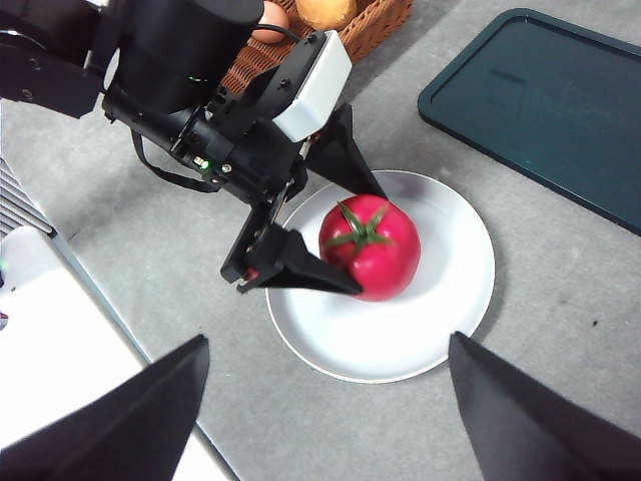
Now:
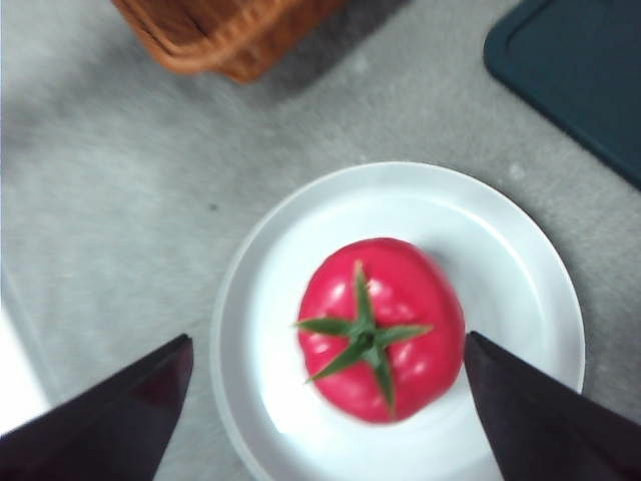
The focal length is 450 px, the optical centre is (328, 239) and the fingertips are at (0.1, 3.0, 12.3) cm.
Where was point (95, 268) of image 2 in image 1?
[170, 269]
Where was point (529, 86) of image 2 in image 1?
[447, 123]
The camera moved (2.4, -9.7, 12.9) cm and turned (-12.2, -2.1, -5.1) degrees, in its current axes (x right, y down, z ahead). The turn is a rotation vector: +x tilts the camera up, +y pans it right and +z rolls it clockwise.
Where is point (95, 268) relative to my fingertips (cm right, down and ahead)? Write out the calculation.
In image 1: (170, 269)
Lens distortion: small
With the camera's turn undone = (170, 269) rotated by (12.2, 2.1, 5.1) degrees = (189, 159)
Parallax in y = 159 − 268 = -109 px
Pixels from centre = 159 − 239 = -80 px
Depth = (focal length × move down − pixels from centre × move ahead) ÷ parallax = (450 × (-9.7) − (-80) × 12.9) ÷ (-109) = (-4365 − (-1032)) ÷ (-109) = -3333 ÷ (-109) = 30.6 cm
Right of the camera = (x − centre x) × depth ÷ focal length = (95 − 328) × 30.6 ÷ 450 = -15.8 cm
Down from the camera = (y − centre y) × depth ÷ focal length = (268 − 239) × 30.6 ÷ 450 = 2.0 cm
From the fingertips = (right, down, depth) − fingertips = (-15.8, 2.0, 30.6) − (0.1, 3.0, 12.3) = (-15.9, -1.0, 18.3) cm
If I closed now, would that point be between the fingertips? no
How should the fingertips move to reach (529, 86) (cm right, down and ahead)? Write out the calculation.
In image 1: (447, 123)
Lens distortion: small
With the camera's turn undone = (447, 123) rotated by (12.2, 2.1, 5.1) degrees = (491, 25)
Parallax in y = 25 − 86 = -61 px
Pixels from centre = 25 − 239 = -214 px
Depth = (focal length × move down − pixels from centre × move ahead) ÷ parallax = (450 × (-9.7) − (-214) × 12.9) ÷ (-61) = (-4365 − (-2760.6)) ÷ (-61) = -1604.4 ÷ (-61) = 26.3 cm
Right of the camera = (x − centre x) × depth ÷ focal length = (529 − 328) × 26.3 ÷ 450 = 11.7 cm
Down from the camera = (y − centre y) × depth ÷ focal length = (86 − 239) × 26.3 ÷ 450 = -8.9 cm
From the fingertips = (right, down, depth) − fingertips = (11.7, -8.9, 26.3) − (0.1, 3.0, 12.3) = (11.6, -11.9, 14.0) cm
If I closed now, would that point be between the fingertips? no
